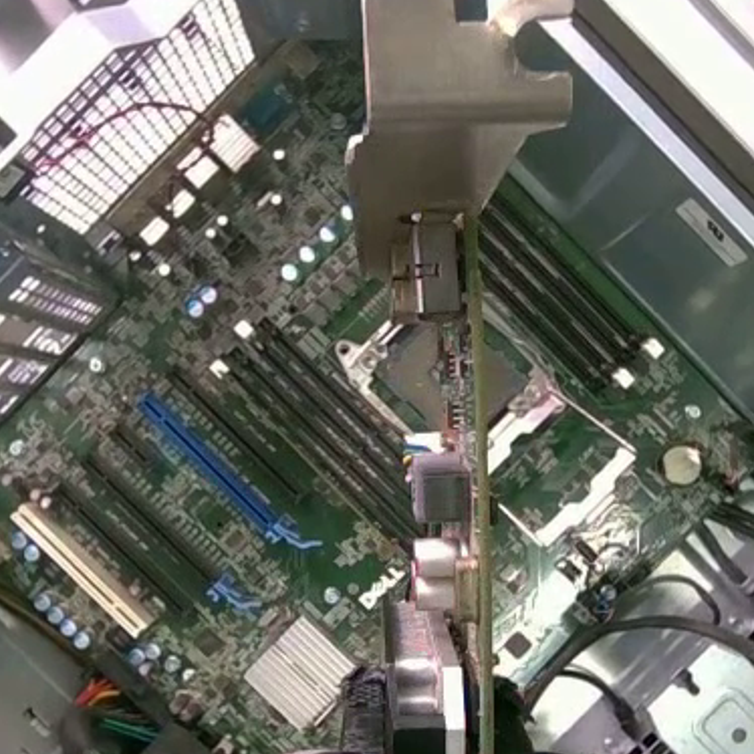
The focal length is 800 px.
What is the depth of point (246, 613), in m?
0.401
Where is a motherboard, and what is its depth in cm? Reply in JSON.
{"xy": [196, 503], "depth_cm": 39.9}
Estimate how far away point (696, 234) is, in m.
0.291
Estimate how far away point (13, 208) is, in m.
0.290
